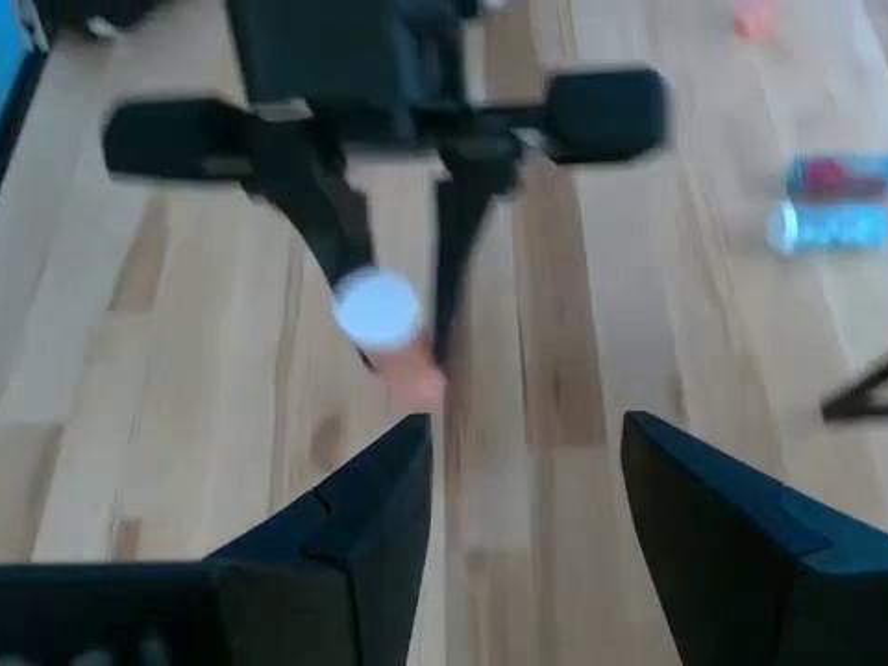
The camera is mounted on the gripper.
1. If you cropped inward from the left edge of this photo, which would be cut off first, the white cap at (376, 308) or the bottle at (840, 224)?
the white cap
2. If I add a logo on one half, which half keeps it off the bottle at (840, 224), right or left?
left
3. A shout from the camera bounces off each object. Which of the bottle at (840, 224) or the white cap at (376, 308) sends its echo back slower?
the bottle
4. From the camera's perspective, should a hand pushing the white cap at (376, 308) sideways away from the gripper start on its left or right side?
right
